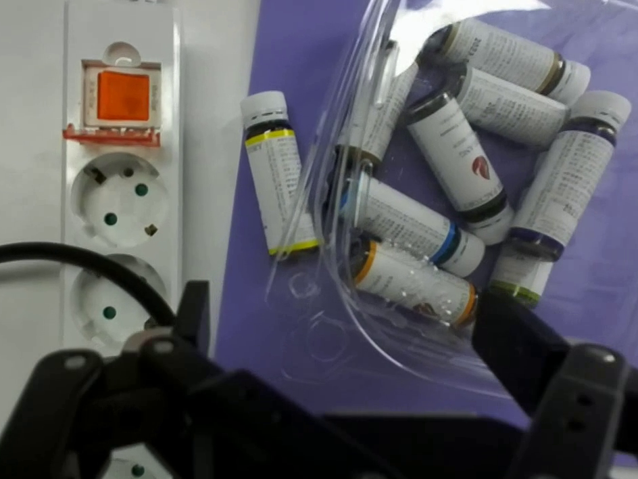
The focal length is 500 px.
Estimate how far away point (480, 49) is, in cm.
23.9
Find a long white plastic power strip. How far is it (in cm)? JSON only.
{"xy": [124, 176], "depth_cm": 22.6}
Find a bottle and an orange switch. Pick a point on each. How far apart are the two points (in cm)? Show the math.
Bottle: at (272, 143), depth ≈ 22.7 cm
Orange switch: at (124, 88), depth ≈ 21.1 cm
Difference across the image ≈ 6.6 cm
Depth difference = 22.7 - 21.1 = 1.6 cm
Distance = sqrt(difference across the image^2 + depth difference^2) = sqrt(6.6^2 + 1.6^2) = 6.8 cm
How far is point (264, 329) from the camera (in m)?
0.25
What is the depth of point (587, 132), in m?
0.22
